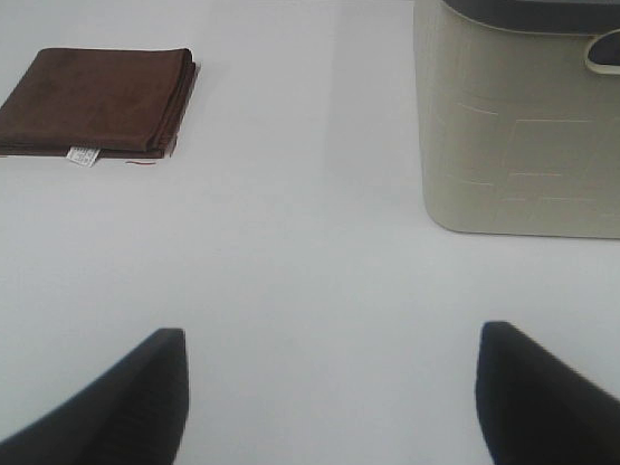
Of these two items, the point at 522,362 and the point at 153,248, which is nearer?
the point at 522,362

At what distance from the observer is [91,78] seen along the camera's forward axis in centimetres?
56.6

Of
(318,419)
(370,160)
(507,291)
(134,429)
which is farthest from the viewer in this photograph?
(370,160)

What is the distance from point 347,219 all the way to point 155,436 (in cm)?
37.4

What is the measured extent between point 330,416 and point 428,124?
0.739 ft

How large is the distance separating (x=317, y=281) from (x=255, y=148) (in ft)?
0.529

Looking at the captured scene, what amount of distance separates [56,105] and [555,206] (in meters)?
0.454

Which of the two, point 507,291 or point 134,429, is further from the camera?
point 507,291

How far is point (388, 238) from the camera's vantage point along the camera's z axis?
453 mm

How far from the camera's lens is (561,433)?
0.084m

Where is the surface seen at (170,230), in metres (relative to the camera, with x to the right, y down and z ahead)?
(-0.115, -0.002, 0.466)

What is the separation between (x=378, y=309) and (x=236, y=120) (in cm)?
24.9

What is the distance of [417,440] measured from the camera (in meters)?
0.353

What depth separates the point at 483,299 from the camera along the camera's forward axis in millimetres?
415

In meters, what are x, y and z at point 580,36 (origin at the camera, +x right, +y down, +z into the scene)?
(0.146, -0.106, 0.297)

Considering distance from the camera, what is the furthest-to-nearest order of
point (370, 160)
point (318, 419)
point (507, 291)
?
point (370, 160)
point (507, 291)
point (318, 419)

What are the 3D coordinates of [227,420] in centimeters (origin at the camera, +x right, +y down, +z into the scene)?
(-5.3, 12.1, 36.6)

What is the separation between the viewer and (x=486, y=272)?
0.429 meters

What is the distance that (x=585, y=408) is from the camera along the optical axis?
0.272 feet

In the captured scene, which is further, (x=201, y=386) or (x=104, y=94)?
(x=104, y=94)

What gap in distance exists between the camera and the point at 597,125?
0.346 metres

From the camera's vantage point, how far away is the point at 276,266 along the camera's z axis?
1.443ft

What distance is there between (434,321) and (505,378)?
30.8 cm
